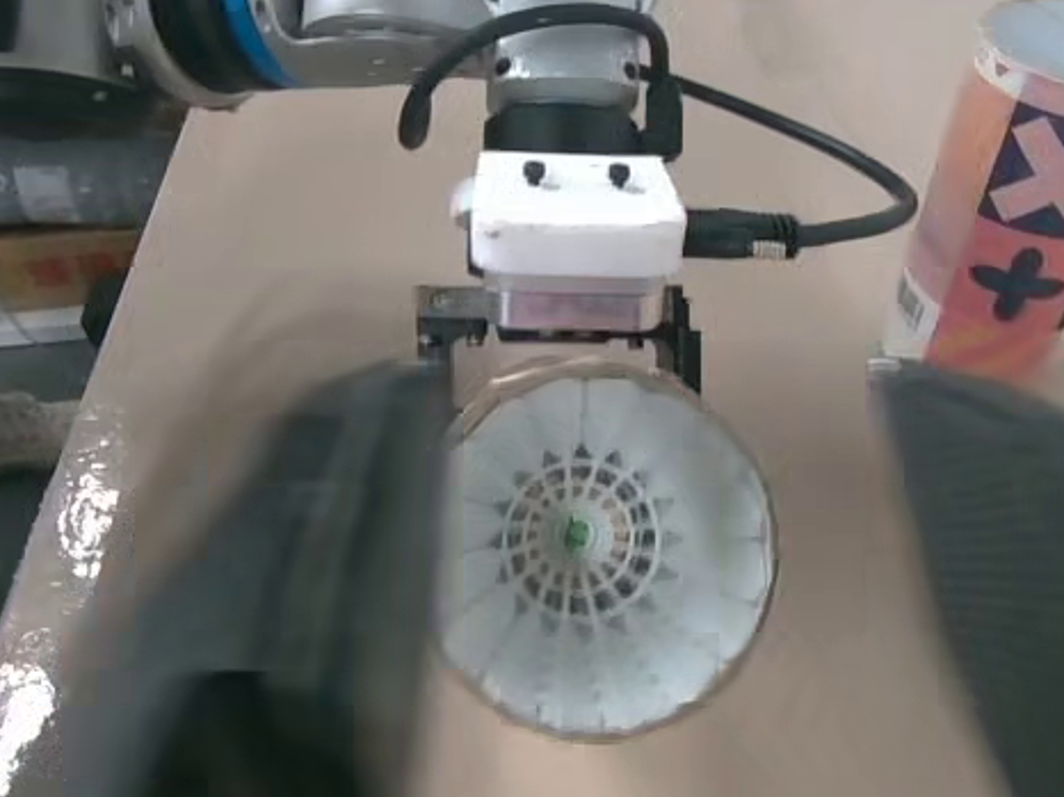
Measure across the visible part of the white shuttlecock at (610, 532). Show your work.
Physical size ≈ 6.5 cm
Edges: (596, 736), (623, 367)
Size in the image = √((623 − 596)² + (736 − 367)²) = 370 px
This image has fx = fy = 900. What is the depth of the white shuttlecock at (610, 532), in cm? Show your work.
Depth = focal length × physical size ÷ size in the image = 900 × 6.5 ÷ 370 = 15.8 cm
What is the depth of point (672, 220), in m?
0.19
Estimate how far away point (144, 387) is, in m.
0.36
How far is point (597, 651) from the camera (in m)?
0.16
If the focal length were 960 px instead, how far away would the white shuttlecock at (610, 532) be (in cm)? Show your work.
Depth = focal length × physical size ÷ size in the image = 960 × 6.5 ÷ 370 = 16.9 cm
